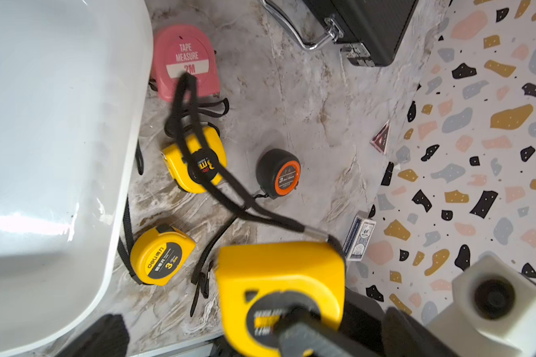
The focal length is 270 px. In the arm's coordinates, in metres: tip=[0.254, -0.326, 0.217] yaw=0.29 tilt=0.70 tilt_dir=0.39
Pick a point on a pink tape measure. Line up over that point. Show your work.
Pink tape measure: at (183, 50)
Spot straight below the gripper: (209, 275)
Error right in the image ≈ 0.071 m (measured parallel to the ground, though from here the point appears left of the landing spot)
Error up in the image ≈ 0.084 m
Image right, in the arm's axes = (cos(yaw), sin(yaw)) = (cos(0.29), sin(0.29)) = (0.958, 0.286)
Image up, in the arm's axes = (-sin(yaw), cos(yaw)) = (-0.286, 0.958)
Move = error right × image right + error up × image up = 0.071 × (0.958, 0.286) + 0.084 × (-0.286, 0.958) = (0.044, 0.101) m
New position = tip + move = (0.254, -0.326) + (0.044, 0.101) = (0.298, -0.225) m
Distance to move = √(0.044² + 0.101²) = 0.110 m
Lined up already (within 0.02 m)? 0.110 ≥ 0.02, so no
